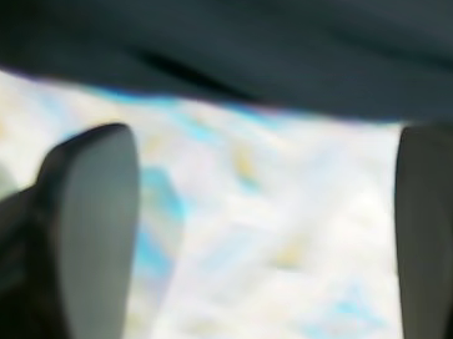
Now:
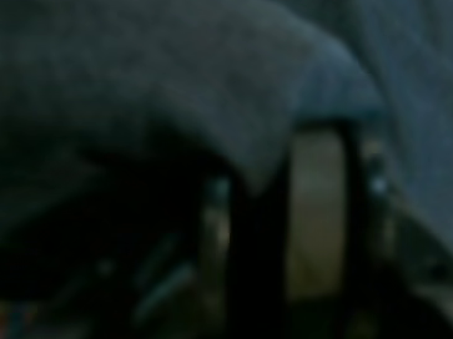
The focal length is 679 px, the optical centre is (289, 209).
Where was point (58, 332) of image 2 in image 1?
on the gripper
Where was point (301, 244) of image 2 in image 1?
moved
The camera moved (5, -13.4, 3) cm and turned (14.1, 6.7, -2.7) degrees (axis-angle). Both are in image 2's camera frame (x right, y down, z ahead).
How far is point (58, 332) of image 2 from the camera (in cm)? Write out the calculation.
Match in image 1: it moves with the camera, so can't triangulate
Depth by eye ≈ 8.0 cm
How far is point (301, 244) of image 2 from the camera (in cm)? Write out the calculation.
Match in image 1: it moved, so can't triangulate
Depth by eye ≈ 9.8 cm
